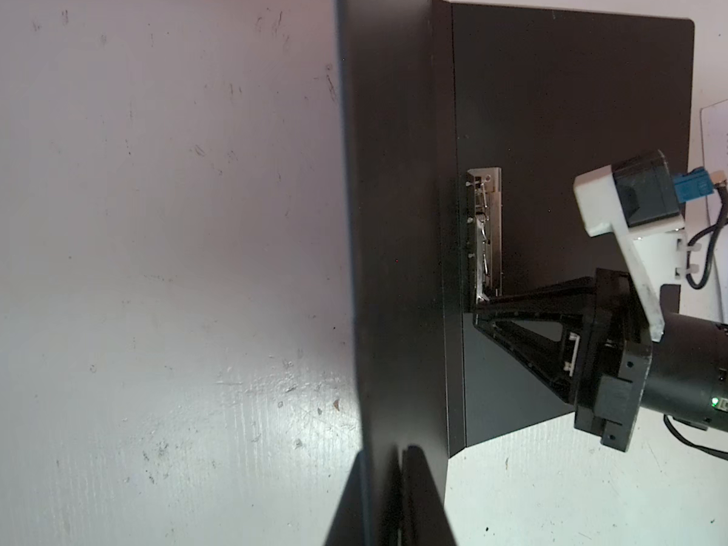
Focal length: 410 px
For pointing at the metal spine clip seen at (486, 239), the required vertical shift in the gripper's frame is down.
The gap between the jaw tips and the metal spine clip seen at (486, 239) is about 8.9 inches.
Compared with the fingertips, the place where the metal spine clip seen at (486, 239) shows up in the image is higher.
